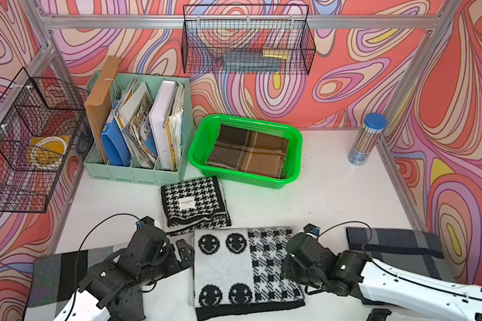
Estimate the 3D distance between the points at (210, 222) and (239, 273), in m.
0.18
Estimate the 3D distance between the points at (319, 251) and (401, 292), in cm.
16.5
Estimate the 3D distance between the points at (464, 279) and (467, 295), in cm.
51.3
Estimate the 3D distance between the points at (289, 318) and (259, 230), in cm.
24.2
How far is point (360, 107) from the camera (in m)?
1.20
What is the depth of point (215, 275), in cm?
82.1
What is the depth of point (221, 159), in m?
1.05
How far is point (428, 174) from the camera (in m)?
0.99
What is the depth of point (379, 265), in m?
0.56
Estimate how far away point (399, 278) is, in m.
0.53
